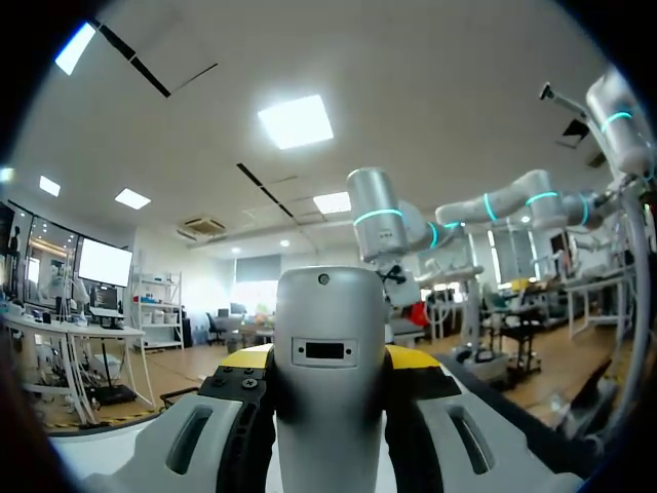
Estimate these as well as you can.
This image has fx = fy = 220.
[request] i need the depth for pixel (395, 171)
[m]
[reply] 2.725
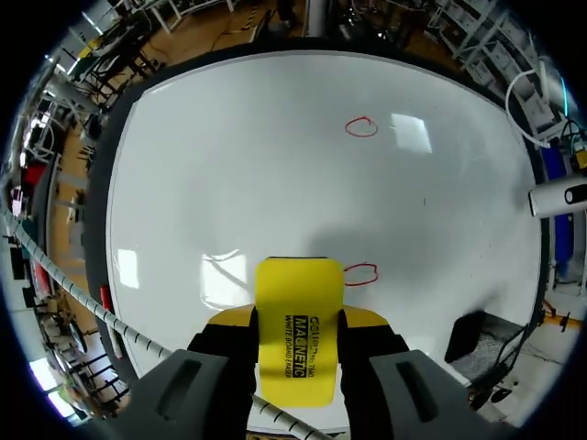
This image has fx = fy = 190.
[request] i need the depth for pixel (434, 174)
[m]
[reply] 0.184
